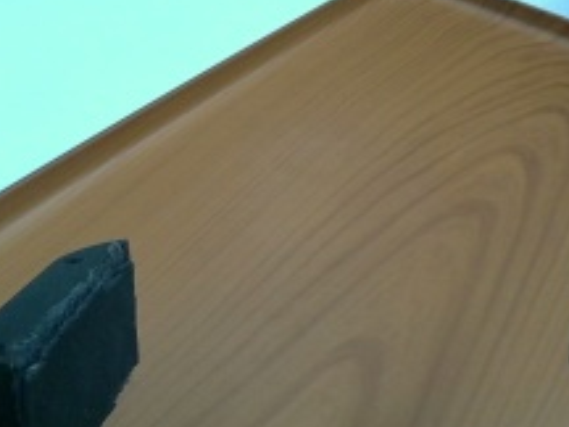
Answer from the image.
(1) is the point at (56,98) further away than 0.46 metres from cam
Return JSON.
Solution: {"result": false}
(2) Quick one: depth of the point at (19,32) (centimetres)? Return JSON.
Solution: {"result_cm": 33.7}
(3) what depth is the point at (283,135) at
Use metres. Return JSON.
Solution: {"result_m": 0.270}
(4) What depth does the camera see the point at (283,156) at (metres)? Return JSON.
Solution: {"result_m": 0.259}
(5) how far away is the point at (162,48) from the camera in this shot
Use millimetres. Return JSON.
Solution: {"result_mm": 331}
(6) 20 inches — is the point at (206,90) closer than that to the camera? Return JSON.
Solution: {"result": true}
